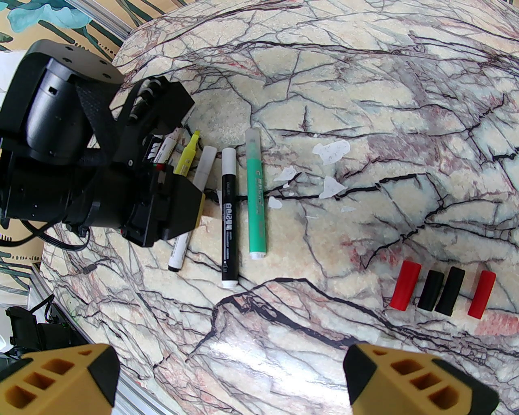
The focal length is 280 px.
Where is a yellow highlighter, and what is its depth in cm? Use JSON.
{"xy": [189, 152], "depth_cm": 31.9}
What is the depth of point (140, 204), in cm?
20.5
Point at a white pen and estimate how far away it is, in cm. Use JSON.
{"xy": [208, 156], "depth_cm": 30.8}
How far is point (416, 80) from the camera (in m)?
0.204
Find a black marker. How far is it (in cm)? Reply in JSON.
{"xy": [229, 235], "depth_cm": 25.8}
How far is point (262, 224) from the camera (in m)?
0.250
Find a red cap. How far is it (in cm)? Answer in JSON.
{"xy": [410, 271], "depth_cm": 16.8}
